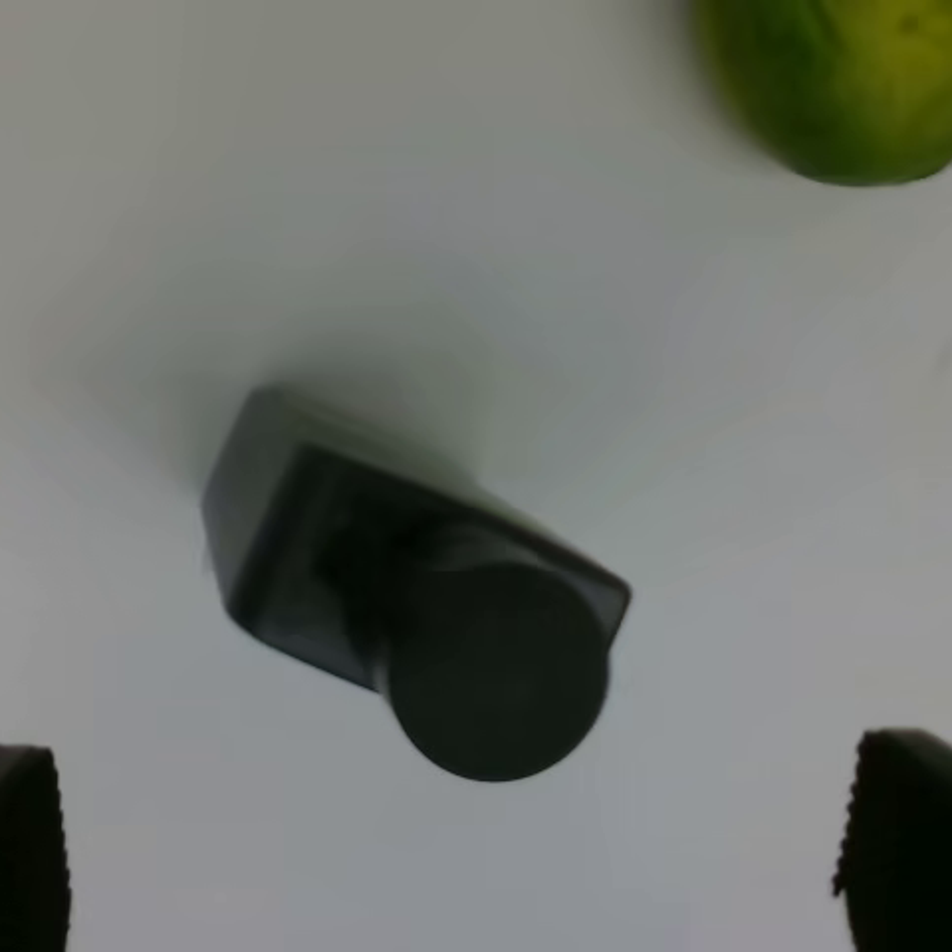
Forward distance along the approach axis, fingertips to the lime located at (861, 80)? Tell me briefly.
I'd say 15.5 cm.
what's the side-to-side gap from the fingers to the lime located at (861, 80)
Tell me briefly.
8.6 cm right or so.
